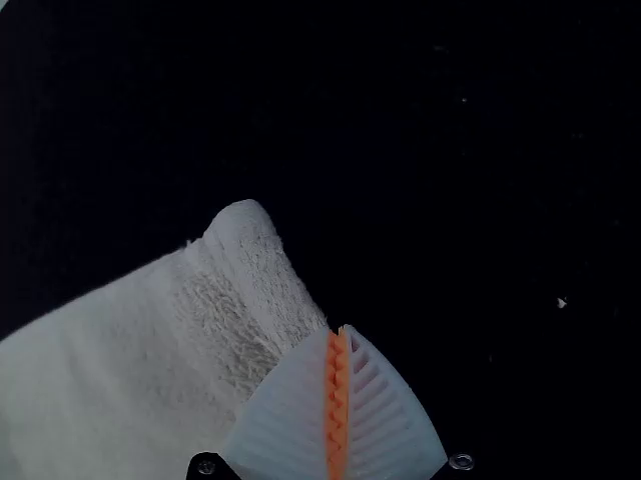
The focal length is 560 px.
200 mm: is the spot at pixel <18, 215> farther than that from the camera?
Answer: yep
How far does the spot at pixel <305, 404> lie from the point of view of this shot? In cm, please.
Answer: Approximately 11.9 cm.
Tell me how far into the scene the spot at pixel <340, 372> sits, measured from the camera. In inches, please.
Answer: I'd estimate 4.9 in.
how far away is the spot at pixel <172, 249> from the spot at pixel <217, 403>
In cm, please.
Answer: Best guess: 6.8 cm.
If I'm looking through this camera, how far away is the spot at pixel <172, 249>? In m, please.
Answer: About 0.213 m.
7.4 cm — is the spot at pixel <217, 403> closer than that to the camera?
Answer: nope
